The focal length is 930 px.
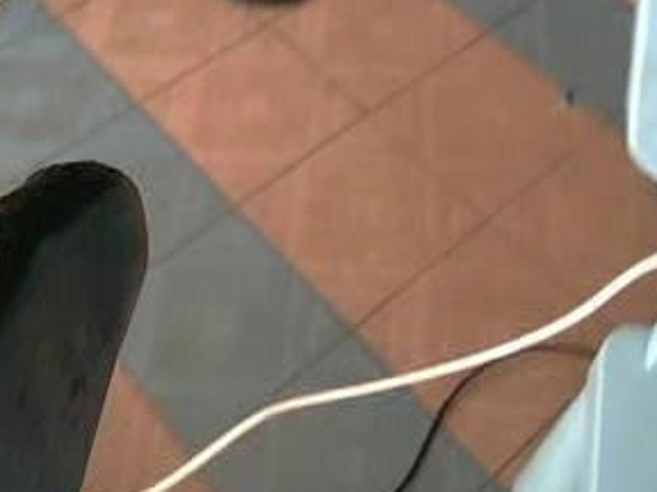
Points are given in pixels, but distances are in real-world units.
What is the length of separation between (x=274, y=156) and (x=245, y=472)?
13.28 inches

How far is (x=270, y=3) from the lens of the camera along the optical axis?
3.620 feet

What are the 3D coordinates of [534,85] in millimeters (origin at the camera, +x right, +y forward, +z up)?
(235, 1021, 183)

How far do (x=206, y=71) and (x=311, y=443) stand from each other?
0.450m

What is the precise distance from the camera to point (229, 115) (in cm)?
103.7

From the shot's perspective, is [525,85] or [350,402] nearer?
[350,402]

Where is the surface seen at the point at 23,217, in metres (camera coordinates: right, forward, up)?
(-0.025, 0.078, 0.003)

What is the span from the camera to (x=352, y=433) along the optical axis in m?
0.876

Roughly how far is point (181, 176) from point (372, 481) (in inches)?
15.12

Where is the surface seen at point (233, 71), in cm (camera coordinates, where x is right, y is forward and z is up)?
(-10.9, 106.4, 20.4)

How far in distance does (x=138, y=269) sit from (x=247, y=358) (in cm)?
81.9

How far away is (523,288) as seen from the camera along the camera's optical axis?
3.026 ft

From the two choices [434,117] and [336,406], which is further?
[434,117]

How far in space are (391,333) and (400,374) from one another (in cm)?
4.2

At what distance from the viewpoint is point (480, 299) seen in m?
0.920

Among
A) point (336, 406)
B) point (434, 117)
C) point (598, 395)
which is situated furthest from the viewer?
point (434, 117)

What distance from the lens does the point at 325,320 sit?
36.41 inches

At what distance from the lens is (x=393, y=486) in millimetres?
852

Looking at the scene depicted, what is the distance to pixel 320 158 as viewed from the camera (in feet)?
3.289

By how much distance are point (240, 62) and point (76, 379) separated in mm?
1013

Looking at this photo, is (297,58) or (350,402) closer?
(350,402)

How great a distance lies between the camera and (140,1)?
1123mm

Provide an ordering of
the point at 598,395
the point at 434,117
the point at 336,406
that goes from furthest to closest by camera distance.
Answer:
the point at 434,117
the point at 336,406
the point at 598,395
